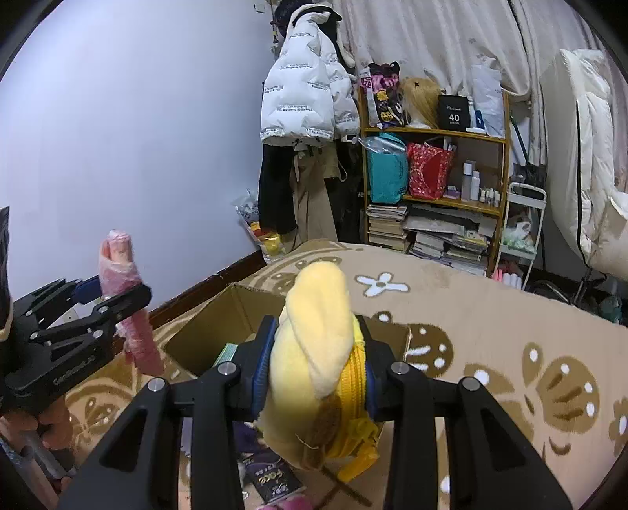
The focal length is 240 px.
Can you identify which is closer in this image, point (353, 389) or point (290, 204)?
point (353, 389)

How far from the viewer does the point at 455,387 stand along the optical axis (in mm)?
67

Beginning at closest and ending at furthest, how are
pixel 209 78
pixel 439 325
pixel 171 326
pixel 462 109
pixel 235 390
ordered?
pixel 235 390 → pixel 439 325 → pixel 171 326 → pixel 462 109 → pixel 209 78

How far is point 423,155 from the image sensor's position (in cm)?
92.5

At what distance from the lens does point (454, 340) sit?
32.6 cm

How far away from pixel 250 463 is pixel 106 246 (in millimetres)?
258

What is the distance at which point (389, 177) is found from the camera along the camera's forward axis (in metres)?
1.022

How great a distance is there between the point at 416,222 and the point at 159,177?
4.109 ft

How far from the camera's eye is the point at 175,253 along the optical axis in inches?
42.50

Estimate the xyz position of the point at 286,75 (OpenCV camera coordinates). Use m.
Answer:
(-0.109, -0.743, 0.764)

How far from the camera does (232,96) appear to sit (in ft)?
3.419

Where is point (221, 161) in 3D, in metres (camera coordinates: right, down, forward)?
(-0.481, -0.515, 1.127)

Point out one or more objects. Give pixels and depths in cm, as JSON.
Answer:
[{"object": "yellow plush toy", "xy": [318, 354], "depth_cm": 8.3}, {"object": "patterned rug", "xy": [511, 334], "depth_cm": 30.5}]

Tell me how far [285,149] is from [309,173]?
0.168 m

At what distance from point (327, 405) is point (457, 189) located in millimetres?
1270

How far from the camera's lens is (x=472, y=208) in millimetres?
910

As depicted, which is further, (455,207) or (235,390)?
(455,207)

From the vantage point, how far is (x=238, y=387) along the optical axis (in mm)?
71
